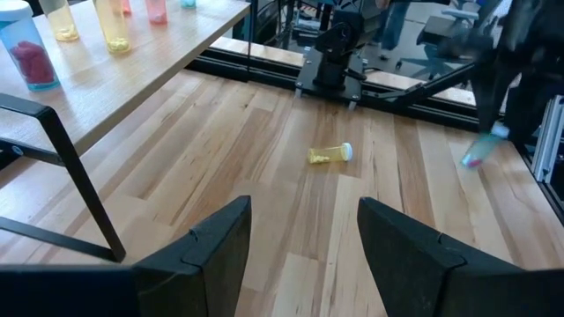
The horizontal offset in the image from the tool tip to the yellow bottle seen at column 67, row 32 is 23.6 cm to the left.
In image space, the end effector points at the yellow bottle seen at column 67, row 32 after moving up.
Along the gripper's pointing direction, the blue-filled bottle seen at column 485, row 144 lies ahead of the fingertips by 28.8 cm.
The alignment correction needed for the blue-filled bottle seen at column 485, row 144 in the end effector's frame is 27.3 cm to the right and 6.0 cm down.
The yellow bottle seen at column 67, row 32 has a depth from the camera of 29.4 cm.
